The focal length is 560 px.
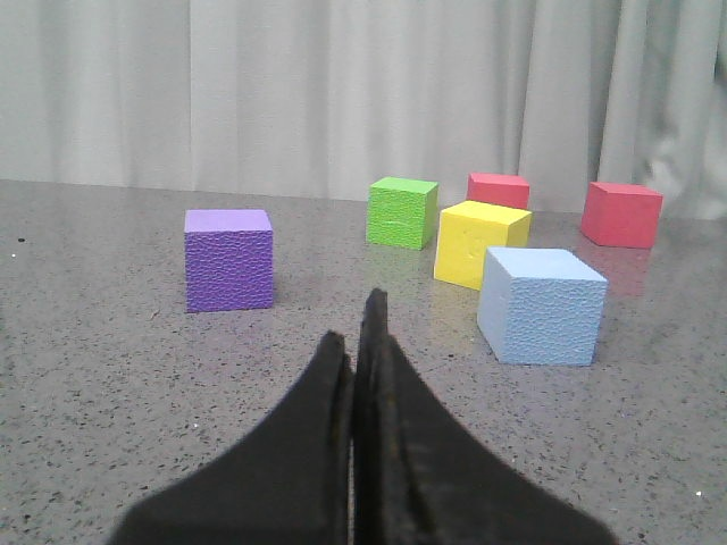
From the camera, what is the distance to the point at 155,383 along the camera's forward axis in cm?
30.7

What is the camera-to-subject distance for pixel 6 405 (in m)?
0.28

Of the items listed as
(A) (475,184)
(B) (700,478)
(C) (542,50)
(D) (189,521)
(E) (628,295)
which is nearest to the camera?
(D) (189,521)

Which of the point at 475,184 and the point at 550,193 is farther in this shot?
the point at 550,193

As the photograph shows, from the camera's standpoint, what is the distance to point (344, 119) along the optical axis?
730 millimetres

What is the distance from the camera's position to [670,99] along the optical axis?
735mm

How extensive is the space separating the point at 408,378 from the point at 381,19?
663 mm

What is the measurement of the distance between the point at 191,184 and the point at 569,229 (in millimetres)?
491

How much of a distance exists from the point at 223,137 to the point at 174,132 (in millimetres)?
64

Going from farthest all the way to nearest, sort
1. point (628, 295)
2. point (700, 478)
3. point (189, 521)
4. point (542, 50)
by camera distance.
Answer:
1. point (542, 50)
2. point (628, 295)
3. point (700, 478)
4. point (189, 521)

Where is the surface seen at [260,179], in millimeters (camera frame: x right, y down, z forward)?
(-140, -91, 750)

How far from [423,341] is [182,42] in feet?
1.72

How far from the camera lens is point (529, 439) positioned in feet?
0.92

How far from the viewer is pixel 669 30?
0.72 m

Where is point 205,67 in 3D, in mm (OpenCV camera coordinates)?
(-199, -225, 701)

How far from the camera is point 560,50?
695mm

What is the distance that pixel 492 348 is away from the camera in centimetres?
36.5

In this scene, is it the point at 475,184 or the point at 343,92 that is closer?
the point at 475,184

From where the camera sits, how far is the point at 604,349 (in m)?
0.38

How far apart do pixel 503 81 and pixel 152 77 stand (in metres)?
0.45

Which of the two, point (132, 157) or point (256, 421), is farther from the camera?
point (132, 157)

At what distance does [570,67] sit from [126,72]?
55.8 centimetres

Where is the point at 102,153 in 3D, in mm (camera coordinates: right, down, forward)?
(-345, -123, 740)
